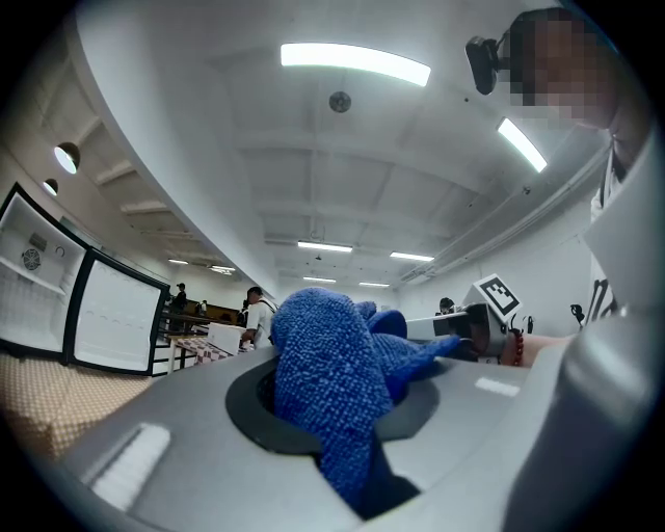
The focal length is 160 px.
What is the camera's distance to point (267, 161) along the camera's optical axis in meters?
2.478

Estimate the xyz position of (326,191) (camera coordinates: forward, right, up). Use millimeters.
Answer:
(3140, -35, 1518)

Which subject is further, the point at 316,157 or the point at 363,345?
the point at 316,157

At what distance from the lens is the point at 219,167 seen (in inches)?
75.82

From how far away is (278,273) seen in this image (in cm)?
637.7

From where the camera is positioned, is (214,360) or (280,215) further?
(280,215)

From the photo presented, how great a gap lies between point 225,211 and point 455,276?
19.095 feet

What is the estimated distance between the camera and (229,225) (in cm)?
256.7

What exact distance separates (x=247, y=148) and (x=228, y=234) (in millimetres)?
1581

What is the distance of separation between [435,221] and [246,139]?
14.822 ft

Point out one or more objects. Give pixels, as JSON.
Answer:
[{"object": "blue cloth", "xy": [333, 395]}]

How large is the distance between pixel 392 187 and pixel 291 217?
97.50 inches

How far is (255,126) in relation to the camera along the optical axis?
1.827 m

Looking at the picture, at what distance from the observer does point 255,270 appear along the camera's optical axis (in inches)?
159.90

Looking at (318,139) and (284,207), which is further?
(284,207)

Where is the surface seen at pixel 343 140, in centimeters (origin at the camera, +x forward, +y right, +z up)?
(213.3, 24.0, 196.9)

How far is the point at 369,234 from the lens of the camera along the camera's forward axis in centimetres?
427.8

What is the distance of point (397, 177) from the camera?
8.698 feet
